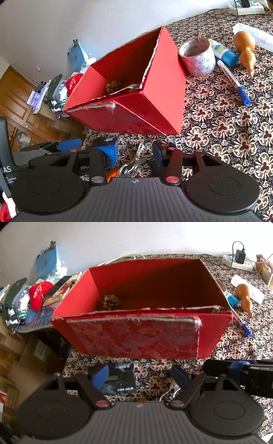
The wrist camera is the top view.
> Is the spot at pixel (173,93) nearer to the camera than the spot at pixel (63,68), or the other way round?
Between the spot at pixel (173,93) and the spot at pixel (63,68), the nearer to the camera turns out to be the spot at pixel (173,93).
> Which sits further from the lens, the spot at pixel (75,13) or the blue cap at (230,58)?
Of the blue cap at (230,58) and the spot at pixel (75,13), the more remote from the camera is the spot at pixel (75,13).
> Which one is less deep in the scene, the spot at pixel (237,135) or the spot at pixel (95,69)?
Looking at the spot at pixel (237,135) and the spot at pixel (95,69), what sits nearer the lens is the spot at pixel (237,135).
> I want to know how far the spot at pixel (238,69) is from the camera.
In camera coordinates, the spot at pixel (238,69) has a depth of 19.9 centimetres.
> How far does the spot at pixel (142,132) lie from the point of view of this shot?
Seen from the camera, the spot at pixel (142,132) lies at a depth of 26.0 centimetres.
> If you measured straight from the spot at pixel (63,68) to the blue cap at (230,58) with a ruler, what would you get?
A straight line from the spot at pixel (63,68) to the blue cap at (230,58) would be 139.3 centimetres long.
